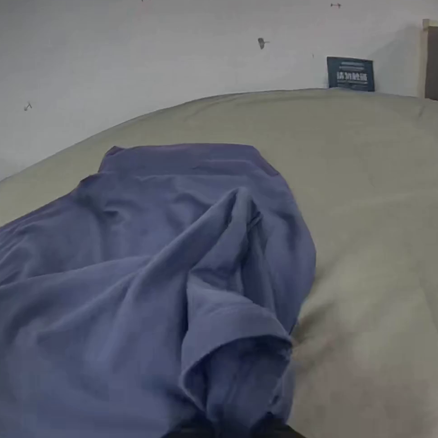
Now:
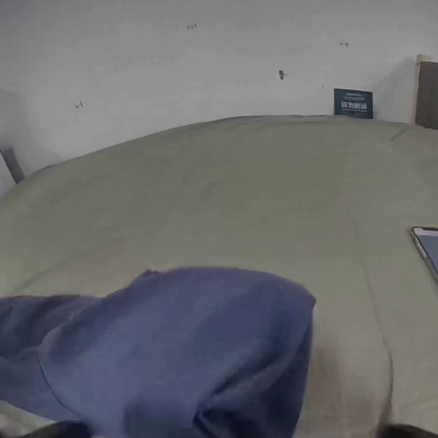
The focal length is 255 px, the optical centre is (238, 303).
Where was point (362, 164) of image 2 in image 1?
[405, 162]
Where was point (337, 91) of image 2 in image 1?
[331, 61]
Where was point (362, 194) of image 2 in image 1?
[429, 229]
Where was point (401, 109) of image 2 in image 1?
[407, 82]
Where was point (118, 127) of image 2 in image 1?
[72, 125]
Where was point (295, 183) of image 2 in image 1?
[309, 205]
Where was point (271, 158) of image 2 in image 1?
[260, 153]
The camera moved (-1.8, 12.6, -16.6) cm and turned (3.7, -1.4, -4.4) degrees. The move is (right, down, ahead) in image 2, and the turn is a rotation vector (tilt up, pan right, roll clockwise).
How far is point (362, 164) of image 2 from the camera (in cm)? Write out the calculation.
Match in image 1: (405, 162)
Lens distortion: too large to triangulate
Estimated depth ~ 40.4 cm
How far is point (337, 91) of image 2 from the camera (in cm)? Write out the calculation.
Match in image 1: (331, 61)
Lens distortion: too large to triangulate
Estimated depth ~ 78.4 cm
